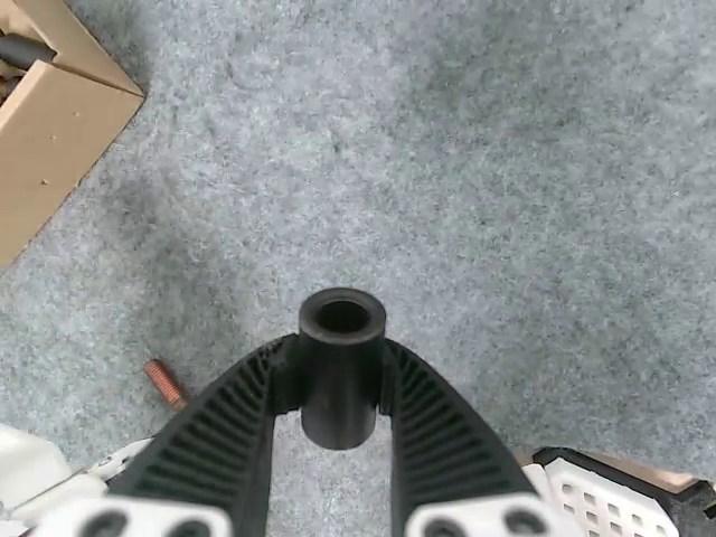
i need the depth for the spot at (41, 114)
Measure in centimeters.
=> 23.1
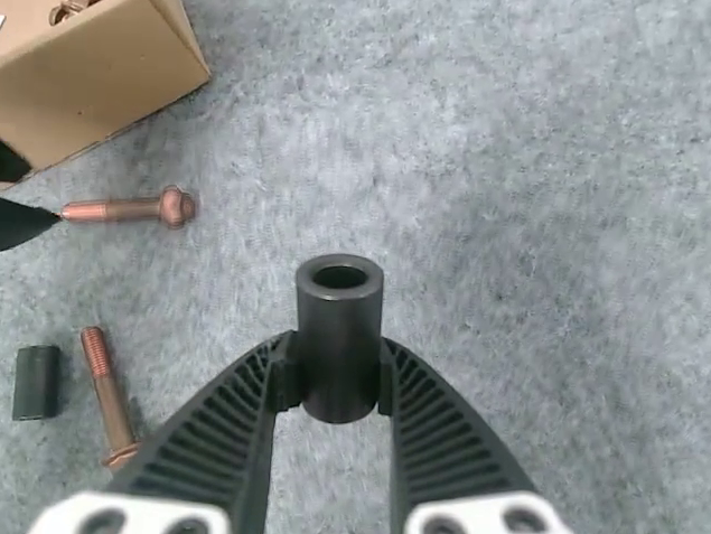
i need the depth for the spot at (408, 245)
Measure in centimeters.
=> 24.0
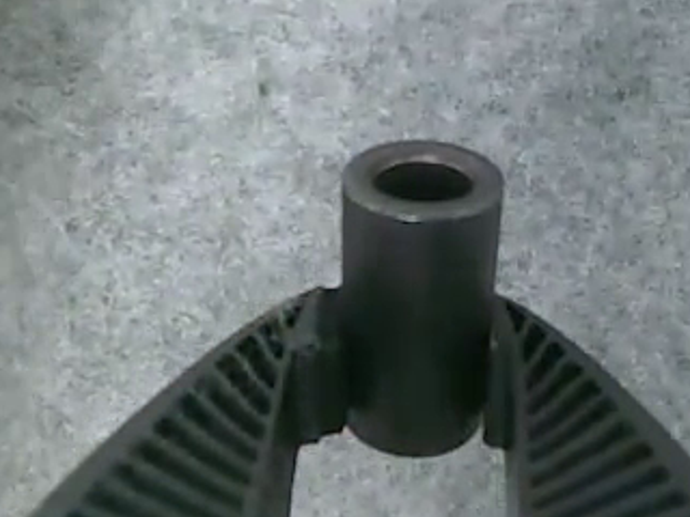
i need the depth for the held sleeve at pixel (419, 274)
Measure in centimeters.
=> 11.6
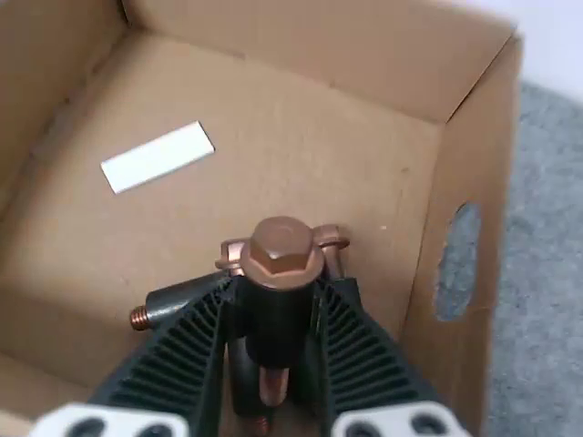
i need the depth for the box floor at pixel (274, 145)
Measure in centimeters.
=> 21.7
